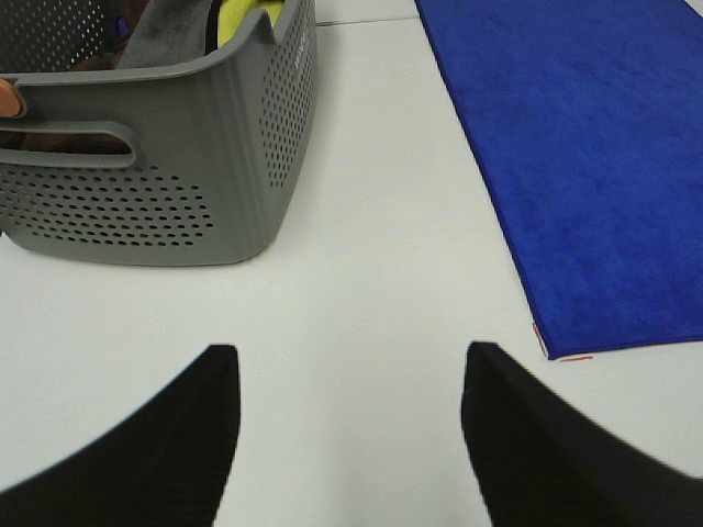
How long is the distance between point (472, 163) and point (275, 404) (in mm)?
292

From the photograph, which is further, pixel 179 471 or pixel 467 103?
pixel 467 103

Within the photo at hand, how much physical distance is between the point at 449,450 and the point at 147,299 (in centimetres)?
25.6

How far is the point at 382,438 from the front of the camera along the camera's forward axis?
0.357 m

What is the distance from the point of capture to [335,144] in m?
0.544

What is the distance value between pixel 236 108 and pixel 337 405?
0.681 ft

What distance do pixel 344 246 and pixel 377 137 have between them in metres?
0.143

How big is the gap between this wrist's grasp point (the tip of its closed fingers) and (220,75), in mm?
231

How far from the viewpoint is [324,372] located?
1.274ft

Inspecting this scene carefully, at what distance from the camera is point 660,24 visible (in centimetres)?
66.0

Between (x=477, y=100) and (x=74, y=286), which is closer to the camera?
(x=74, y=286)

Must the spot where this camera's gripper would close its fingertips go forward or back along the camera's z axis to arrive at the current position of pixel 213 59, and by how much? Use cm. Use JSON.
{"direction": "forward", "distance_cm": 17.2}

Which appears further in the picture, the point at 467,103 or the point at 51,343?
the point at 467,103

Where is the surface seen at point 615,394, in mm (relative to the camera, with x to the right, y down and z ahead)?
(181, 106, 372)

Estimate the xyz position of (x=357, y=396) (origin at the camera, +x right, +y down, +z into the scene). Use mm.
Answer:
(6, 109, 376)

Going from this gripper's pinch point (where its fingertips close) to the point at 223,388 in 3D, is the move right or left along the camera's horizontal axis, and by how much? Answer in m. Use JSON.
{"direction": "left", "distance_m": 0.024}

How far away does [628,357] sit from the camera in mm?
389

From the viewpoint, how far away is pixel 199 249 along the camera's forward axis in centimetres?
42.1

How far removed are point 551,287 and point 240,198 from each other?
0.249 metres

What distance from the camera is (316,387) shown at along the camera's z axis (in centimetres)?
38.1

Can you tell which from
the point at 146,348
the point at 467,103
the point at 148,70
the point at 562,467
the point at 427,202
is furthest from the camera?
the point at 467,103

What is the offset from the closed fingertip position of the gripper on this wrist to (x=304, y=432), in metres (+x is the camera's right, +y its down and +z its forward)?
(-0.030, 0.096, 0.241)

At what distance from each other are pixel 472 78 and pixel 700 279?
0.307 m

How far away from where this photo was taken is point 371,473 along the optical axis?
0.344 metres

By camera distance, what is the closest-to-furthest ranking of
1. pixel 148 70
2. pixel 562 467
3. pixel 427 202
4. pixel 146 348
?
pixel 562 467, pixel 148 70, pixel 146 348, pixel 427 202

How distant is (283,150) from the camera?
44.9cm

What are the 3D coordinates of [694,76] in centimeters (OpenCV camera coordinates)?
(37.4, -17.7, 59.3)
